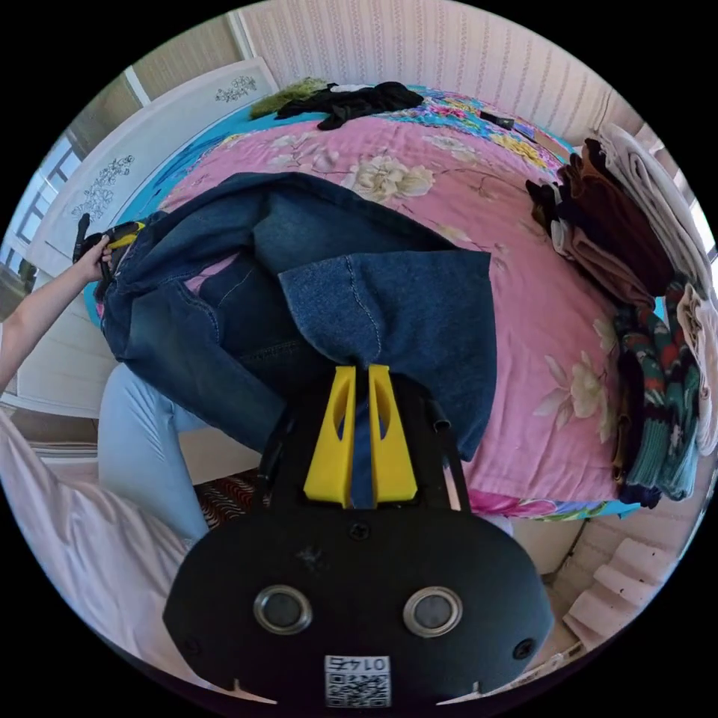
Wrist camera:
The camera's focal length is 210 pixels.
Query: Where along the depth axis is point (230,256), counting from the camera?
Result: It's 9.9in away.
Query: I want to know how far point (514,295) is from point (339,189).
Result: Looks like 10.0in.
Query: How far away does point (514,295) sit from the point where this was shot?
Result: Its depth is about 8.2in.
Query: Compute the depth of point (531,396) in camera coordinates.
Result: About 7.3in from the camera.
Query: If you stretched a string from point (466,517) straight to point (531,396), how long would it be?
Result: Close to 8.4in.
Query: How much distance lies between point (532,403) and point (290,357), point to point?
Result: I'd say 10.5in.
